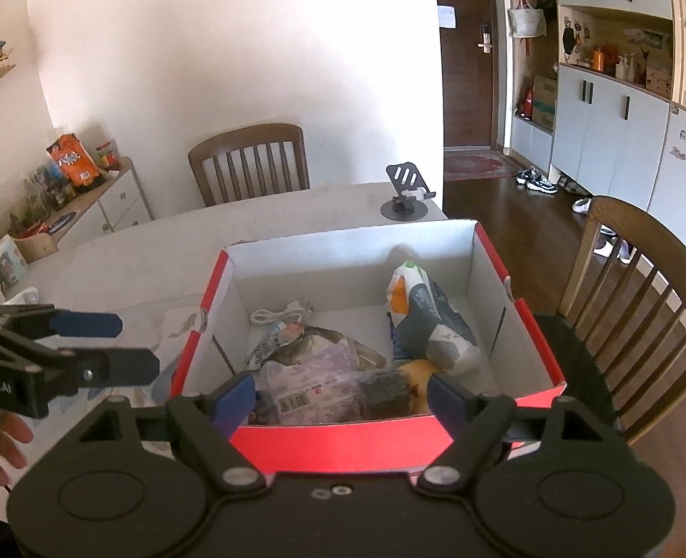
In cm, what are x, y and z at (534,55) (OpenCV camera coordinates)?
(158.6, -189.8, 206.1)

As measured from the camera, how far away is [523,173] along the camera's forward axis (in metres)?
2.278

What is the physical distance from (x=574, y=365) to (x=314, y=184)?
1151mm

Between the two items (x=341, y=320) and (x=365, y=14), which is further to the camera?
(x=365, y=14)

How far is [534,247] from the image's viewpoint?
171.9cm

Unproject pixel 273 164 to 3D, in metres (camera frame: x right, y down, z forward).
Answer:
(-0.272, -0.451, 1.271)

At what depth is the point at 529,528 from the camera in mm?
37

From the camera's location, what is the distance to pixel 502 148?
277.6cm

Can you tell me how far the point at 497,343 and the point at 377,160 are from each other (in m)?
1.171

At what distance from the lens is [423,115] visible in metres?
1.229

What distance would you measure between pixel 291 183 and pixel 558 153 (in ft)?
6.628

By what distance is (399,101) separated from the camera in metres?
1.188

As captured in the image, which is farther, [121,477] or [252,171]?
[252,171]

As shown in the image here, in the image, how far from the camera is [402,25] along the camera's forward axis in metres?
0.991

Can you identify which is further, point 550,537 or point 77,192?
point 77,192

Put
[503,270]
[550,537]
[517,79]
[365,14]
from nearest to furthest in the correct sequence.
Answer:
[550,537] → [503,270] → [365,14] → [517,79]

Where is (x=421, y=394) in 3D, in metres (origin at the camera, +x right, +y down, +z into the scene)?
(0.065, 0.095, 0.265)

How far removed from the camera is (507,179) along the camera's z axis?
7.873 ft

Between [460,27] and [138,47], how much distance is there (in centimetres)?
253.2

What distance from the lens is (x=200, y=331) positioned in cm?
27.9

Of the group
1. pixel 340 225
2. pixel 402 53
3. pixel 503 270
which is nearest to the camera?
pixel 503 270

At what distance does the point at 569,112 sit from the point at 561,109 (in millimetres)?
107

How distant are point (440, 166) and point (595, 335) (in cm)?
96.8
